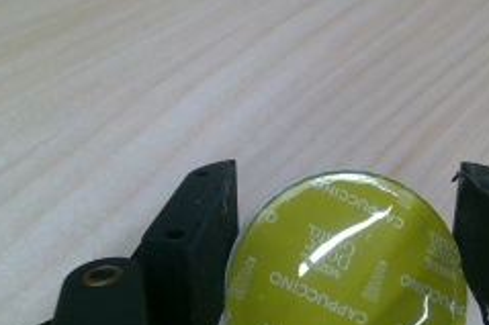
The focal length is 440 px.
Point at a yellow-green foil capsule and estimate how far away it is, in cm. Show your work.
Pixel: (344, 281)
Opposite edges: (228, 294), (465, 294)
Size in pixels = 465 - 228 = 237 px
Actual size ≈ 4.4 cm
Distance = focal length * actual size / size in pixels = 440 * 4.4 / 237 = 8.2 cm
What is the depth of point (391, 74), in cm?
17.2
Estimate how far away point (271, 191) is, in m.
0.14
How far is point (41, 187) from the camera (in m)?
0.13
